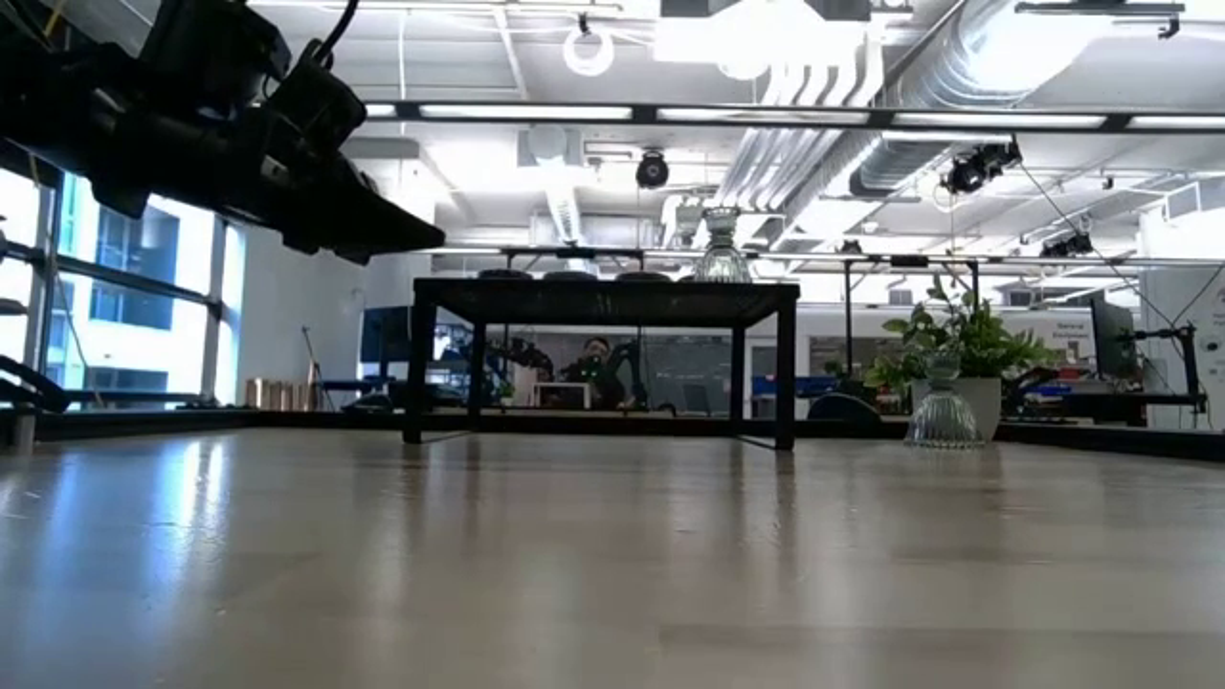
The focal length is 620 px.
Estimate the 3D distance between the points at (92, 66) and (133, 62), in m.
0.022
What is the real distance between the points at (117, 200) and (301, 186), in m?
0.132
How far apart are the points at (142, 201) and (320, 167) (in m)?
0.145
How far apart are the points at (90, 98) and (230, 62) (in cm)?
8.2
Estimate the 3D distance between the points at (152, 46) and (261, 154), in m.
0.177
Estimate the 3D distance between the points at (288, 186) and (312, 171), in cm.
2.3
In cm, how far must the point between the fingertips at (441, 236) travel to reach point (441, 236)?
0.4
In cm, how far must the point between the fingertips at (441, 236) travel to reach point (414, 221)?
1.9
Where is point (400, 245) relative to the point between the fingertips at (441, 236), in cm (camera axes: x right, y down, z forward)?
-2.5, 0.7, -0.4
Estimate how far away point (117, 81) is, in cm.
38.3
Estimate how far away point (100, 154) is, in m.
0.408
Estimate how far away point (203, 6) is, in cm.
39.8
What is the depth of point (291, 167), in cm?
38.8
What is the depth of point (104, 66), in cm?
37.5
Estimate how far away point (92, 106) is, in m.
0.385
